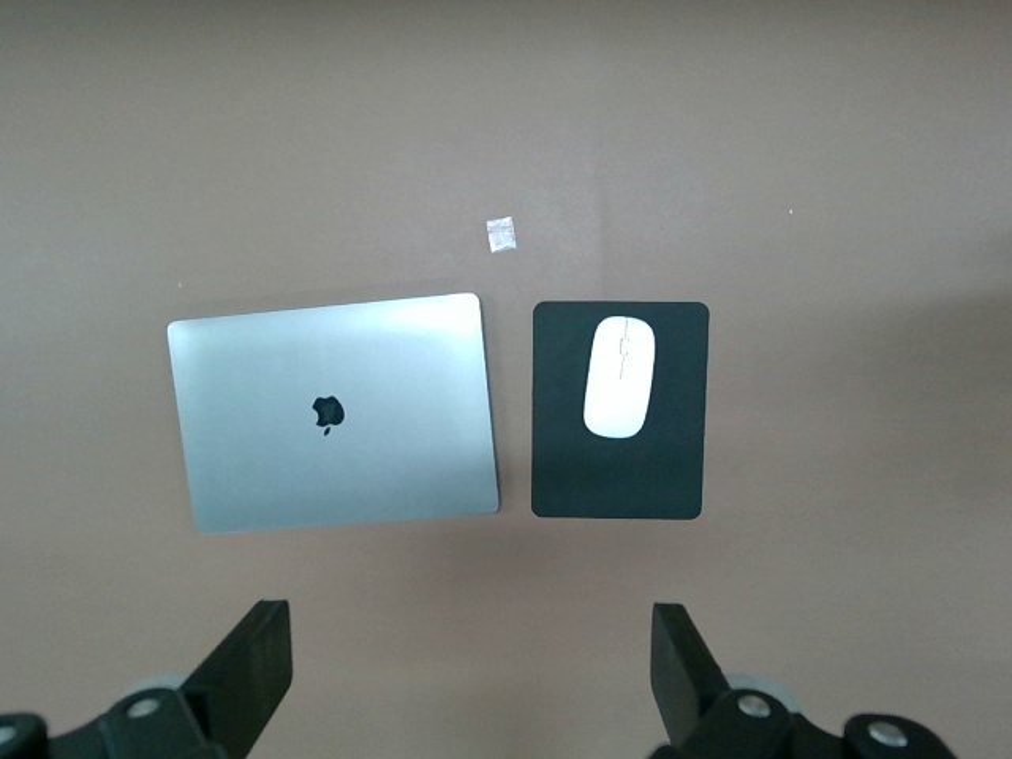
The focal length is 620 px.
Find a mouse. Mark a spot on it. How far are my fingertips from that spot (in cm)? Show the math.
Where the fingertips would meet: at (472, 618), depth: about 16.4 cm
Mouse: at (620, 372), depth: about 57.7 cm
Forward = object depth - fingertip depth = 57.7 - 16.4 = 41.3 cm
Right of the fingertips: about 11.3 cm
Down from the fingertips: about -7.5 cm
Total distance = sqrt(forward^2 + right^2 + down^2) = sqrt(41.3^2 + 11.3^2 + (-7.5)^2) = 43.5 cm
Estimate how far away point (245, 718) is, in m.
0.127
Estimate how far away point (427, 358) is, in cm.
57.4
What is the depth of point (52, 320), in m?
0.600
